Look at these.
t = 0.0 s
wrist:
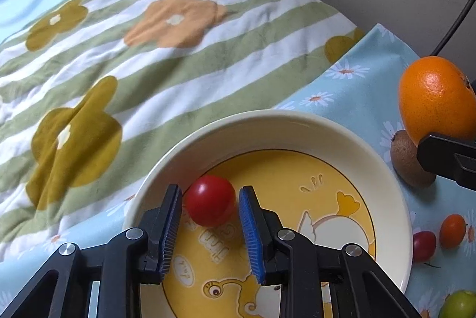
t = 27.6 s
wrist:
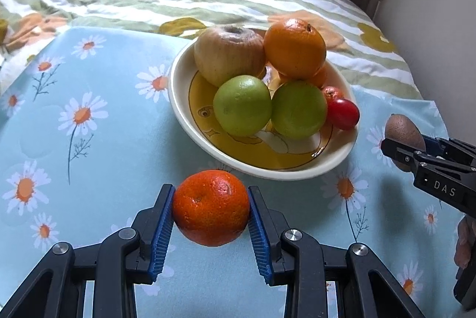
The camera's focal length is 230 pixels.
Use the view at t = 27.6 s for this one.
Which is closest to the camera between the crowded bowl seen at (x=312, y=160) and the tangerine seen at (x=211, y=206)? The tangerine
